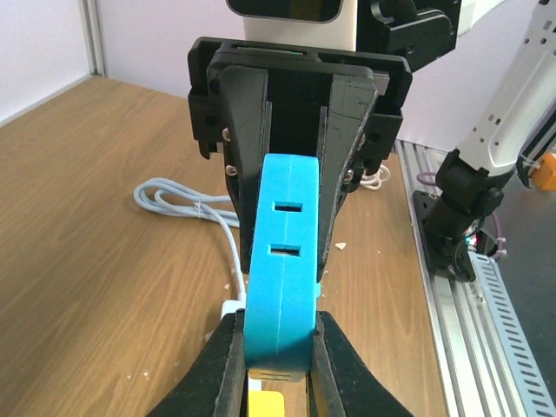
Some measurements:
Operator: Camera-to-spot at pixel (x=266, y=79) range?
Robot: 5in
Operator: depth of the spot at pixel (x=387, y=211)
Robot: 23in
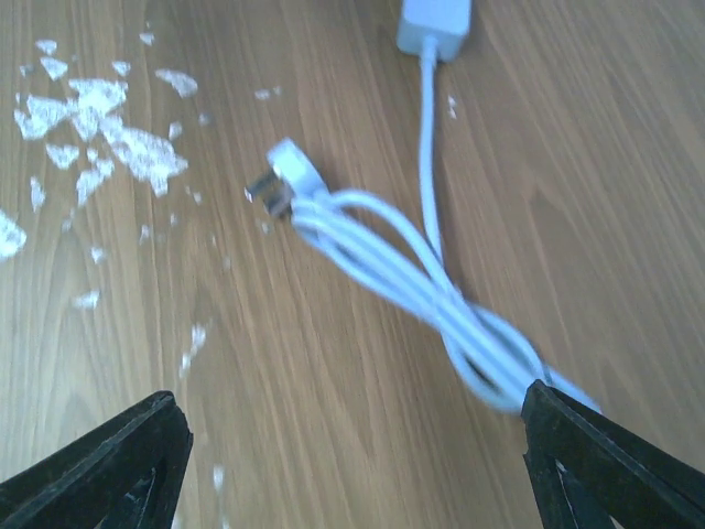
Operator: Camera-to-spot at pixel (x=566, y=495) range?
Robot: 3in
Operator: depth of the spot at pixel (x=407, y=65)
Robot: 12in
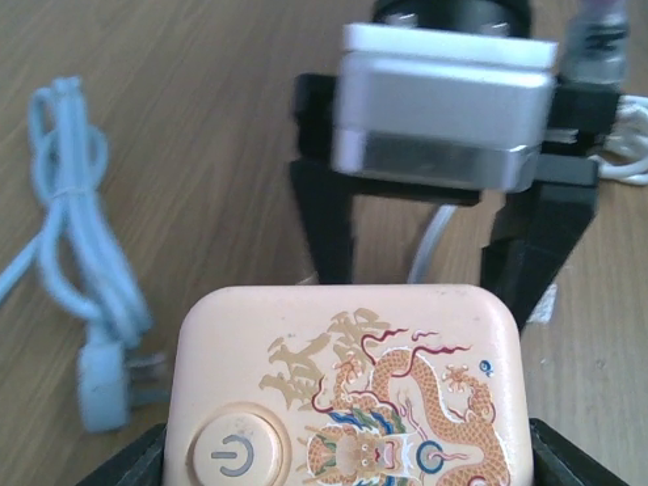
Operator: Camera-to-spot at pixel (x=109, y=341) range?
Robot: 9in
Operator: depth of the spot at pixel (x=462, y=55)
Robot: 4in
